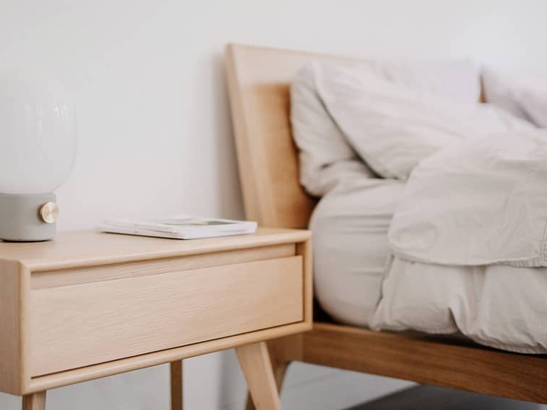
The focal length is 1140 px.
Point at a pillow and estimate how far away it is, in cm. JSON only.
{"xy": [400, 117], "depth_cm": 241.8}
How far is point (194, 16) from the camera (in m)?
2.49
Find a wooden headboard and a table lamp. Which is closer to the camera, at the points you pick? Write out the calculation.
Wooden headboard: pixel (268, 131), depth ≈ 251.3 cm
Table lamp: pixel (24, 151), depth ≈ 185.1 cm
Compare the depths: 185.1 < 251.3
Closer: table lamp
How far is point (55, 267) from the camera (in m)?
1.70
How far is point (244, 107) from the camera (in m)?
2.47
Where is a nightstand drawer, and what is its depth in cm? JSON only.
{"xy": [159, 311], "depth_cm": 184.5}
